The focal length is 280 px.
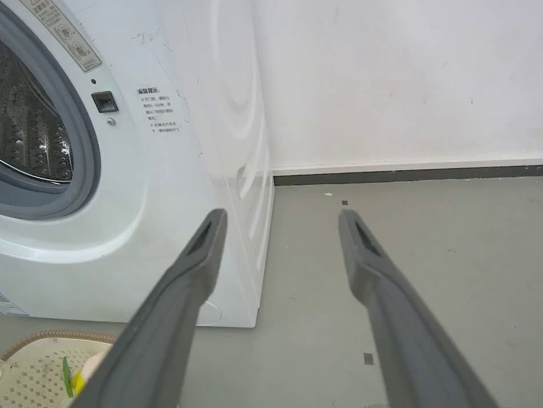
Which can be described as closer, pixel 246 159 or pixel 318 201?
pixel 246 159

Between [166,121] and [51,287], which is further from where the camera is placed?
[51,287]

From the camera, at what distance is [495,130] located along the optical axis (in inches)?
30.32

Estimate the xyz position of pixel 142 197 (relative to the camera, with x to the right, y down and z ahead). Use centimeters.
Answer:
(-16.7, -0.8, 36.4)

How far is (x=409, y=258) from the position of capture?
0.671m

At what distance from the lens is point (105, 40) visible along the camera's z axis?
0.803ft

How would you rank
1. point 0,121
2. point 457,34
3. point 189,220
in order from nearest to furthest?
point 189,220 → point 0,121 → point 457,34

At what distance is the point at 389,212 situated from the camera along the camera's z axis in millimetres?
797

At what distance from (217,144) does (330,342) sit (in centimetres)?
43.1

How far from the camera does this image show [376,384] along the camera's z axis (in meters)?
0.469

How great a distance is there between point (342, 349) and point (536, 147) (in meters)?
0.828

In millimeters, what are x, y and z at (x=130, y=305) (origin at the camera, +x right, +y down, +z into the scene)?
(-271, 194, 540)

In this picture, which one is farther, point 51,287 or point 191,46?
point 51,287

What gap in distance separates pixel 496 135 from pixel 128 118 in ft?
3.067

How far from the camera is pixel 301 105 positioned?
0.776 metres

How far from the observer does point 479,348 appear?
19.56 inches

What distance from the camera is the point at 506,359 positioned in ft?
1.559

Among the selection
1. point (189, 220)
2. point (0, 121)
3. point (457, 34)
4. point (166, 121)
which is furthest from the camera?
point (457, 34)

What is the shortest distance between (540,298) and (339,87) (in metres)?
0.654

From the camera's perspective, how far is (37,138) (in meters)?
0.516

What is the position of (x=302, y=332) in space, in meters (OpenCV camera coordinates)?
(0.062, 0.258, 0.565)

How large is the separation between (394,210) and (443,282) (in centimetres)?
24.9

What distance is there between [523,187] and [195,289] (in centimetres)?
105.8
